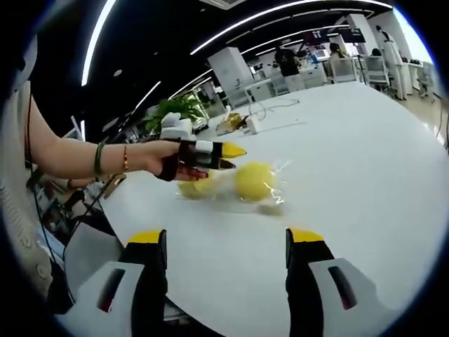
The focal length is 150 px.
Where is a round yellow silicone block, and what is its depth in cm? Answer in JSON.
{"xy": [255, 178], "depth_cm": 26.9}
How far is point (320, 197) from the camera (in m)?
0.203
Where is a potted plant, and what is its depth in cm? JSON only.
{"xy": [186, 105], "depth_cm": 80.7}
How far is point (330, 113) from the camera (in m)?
0.406
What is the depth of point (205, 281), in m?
0.174
